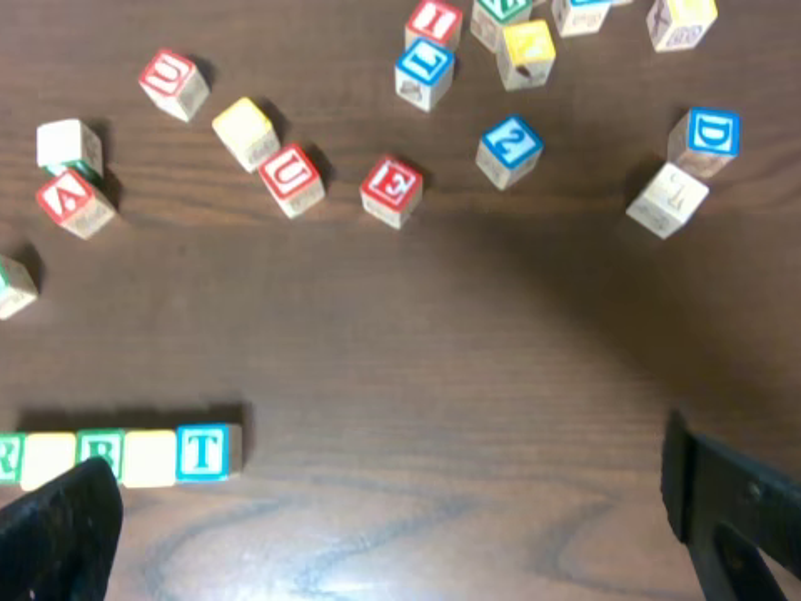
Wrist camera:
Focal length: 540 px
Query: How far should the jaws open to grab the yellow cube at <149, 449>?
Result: Probably around 0.030 m.
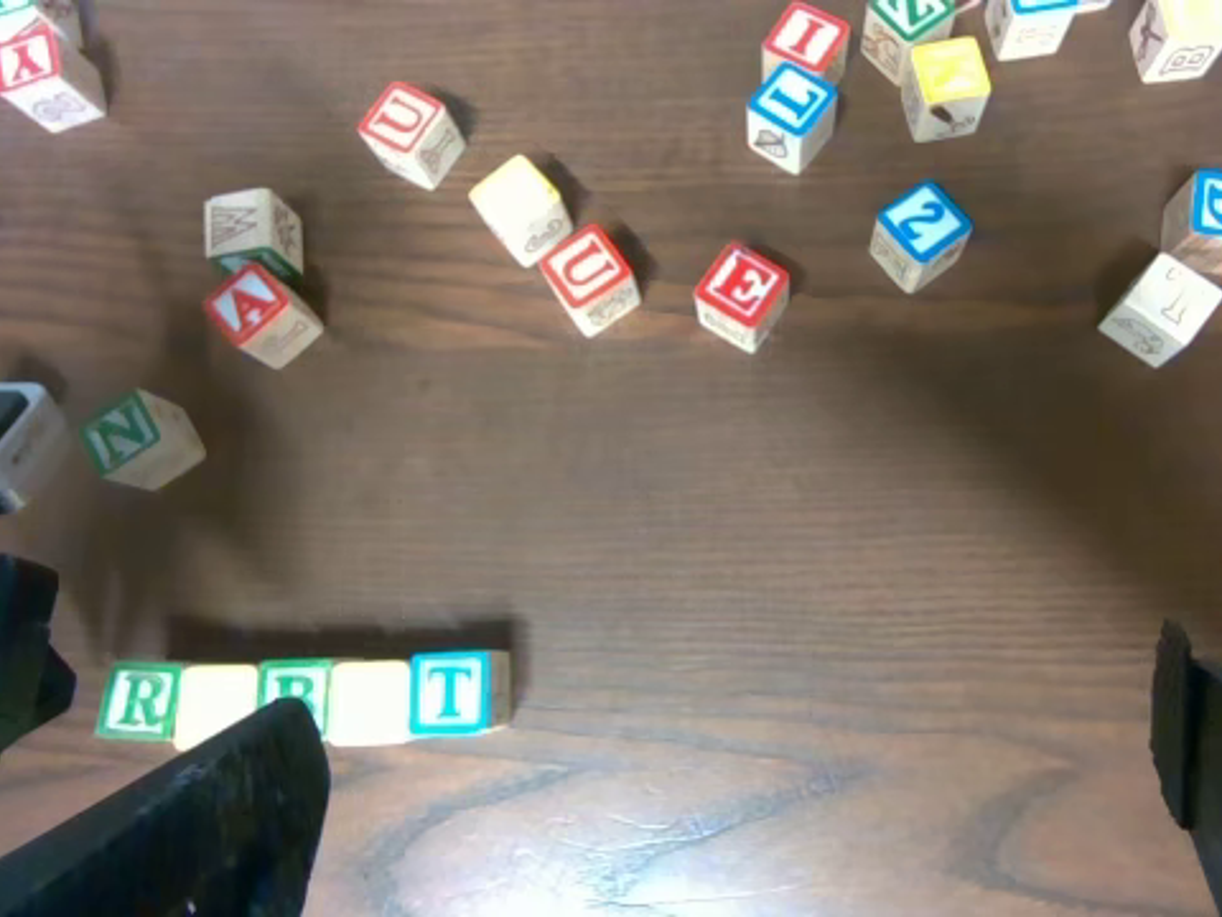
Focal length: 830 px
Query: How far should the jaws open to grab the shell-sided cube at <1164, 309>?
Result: Probably around 0.031 m.
